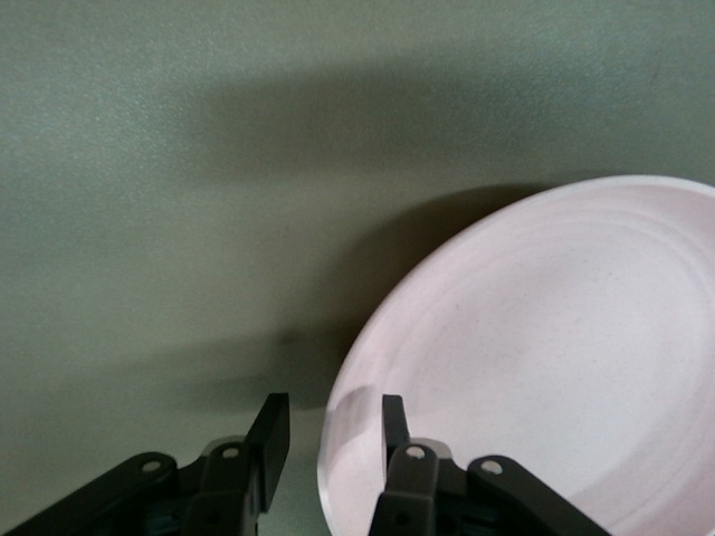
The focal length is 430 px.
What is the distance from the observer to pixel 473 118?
5.63 inches

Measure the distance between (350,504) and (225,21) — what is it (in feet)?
0.531

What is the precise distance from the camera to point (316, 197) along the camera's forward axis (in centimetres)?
14.4

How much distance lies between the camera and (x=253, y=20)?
0.411 feet

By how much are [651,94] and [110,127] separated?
0.178 metres

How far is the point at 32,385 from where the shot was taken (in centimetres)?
15.1

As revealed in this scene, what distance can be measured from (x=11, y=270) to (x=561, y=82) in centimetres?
19.0

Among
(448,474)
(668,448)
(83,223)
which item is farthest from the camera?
(668,448)

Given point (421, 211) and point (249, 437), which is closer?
point (249, 437)

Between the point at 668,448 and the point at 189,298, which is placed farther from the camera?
the point at 668,448

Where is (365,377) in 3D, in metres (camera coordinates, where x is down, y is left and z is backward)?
(0.036, -0.002, -0.147)

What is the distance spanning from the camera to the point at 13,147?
0.127 m

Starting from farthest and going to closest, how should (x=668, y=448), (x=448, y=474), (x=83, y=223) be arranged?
1. (x=668, y=448)
2. (x=83, y=223)
3. (x=448, y=474)

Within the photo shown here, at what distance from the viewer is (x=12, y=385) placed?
150mm

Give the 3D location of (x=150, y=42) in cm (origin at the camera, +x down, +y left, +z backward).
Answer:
(-6.6, 6.1, -12.3)

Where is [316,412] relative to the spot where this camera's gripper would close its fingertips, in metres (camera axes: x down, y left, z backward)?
(-0.007, 0.007, -0.007)

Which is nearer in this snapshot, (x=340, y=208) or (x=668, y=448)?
(x=340, y=208)

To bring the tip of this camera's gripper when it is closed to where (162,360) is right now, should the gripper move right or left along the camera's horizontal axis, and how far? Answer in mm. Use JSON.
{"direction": "left", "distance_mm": 61}

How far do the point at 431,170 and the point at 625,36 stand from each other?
0.077 metres

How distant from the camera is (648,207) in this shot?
0.471ft

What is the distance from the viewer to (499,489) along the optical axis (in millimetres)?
100

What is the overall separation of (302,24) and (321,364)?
11.5 cm

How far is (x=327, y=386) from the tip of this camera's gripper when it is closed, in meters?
0.019

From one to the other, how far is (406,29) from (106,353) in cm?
14.7

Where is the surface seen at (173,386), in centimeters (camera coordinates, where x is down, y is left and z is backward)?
(4.2, 6.9, -15.9)

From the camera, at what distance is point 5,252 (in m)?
0.136

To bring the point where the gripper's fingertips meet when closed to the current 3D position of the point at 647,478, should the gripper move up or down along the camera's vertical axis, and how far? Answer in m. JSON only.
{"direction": "down", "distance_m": 0.031}
